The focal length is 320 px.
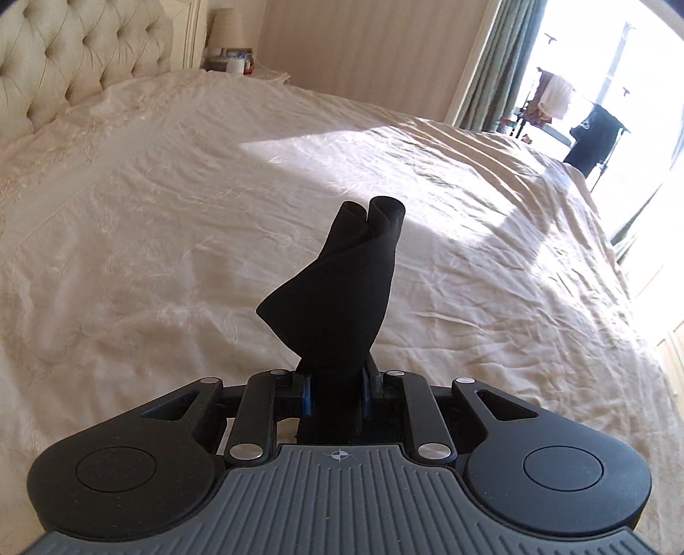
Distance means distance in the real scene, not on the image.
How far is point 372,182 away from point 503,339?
18.41 inches

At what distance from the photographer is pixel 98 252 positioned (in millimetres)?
390

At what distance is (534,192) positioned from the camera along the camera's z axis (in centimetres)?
93.2

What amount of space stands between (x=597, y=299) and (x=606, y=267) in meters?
0.282

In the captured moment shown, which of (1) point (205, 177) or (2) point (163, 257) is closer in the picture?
(2) point (163, 257)

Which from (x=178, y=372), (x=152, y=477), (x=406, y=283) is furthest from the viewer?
(x=406, y=283)

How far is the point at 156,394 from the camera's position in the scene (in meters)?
0.294

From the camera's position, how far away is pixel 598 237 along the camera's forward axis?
907 millimetres

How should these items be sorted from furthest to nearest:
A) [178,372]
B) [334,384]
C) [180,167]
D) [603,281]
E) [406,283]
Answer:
[603,281] → [180,167] → [406,283] → [178,372] → [334,384]

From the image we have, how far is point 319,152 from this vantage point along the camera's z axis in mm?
787

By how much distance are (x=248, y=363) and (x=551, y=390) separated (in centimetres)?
46.3

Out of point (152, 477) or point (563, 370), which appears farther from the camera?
point (563, 370)

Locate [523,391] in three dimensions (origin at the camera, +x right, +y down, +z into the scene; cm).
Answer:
(27.2, 15.8, 40.1)

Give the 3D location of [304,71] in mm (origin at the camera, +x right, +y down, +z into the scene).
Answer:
(-253, -1527, 1896)

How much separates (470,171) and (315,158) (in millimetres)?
558

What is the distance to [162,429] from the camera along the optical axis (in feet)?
0.209

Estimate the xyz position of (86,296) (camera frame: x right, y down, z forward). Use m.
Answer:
(-0.353, 0.014, 0.341)

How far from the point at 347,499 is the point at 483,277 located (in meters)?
0.583

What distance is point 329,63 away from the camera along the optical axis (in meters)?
1.805

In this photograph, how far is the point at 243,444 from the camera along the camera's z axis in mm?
63

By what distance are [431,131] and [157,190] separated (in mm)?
1026

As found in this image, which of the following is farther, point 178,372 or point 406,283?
point 406,283

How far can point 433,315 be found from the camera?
0.469 m
